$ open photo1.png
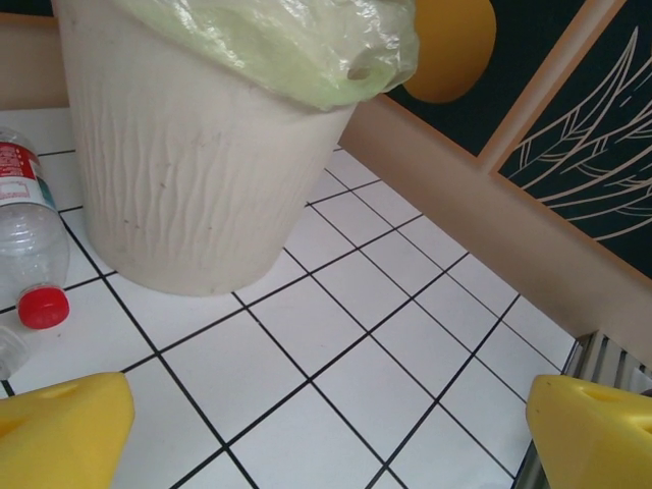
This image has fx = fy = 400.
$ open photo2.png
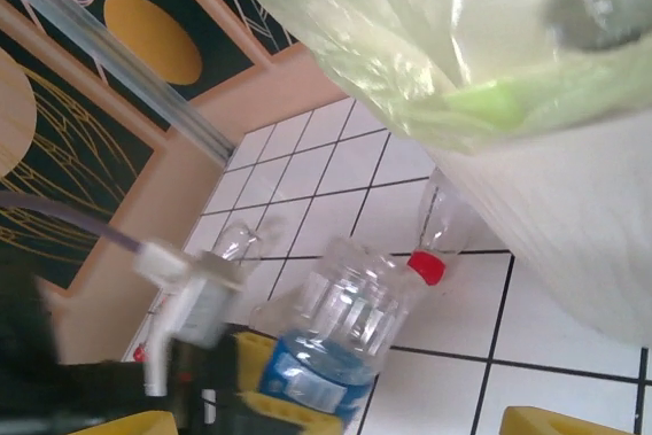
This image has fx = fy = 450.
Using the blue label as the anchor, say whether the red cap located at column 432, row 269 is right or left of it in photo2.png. right
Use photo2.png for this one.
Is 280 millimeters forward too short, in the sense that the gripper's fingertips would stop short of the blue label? no
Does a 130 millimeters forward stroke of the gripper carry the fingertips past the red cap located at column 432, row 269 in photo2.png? no
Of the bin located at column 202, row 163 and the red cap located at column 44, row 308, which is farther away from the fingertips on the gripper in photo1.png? the red cap
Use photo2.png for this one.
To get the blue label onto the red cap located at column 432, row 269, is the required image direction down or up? up
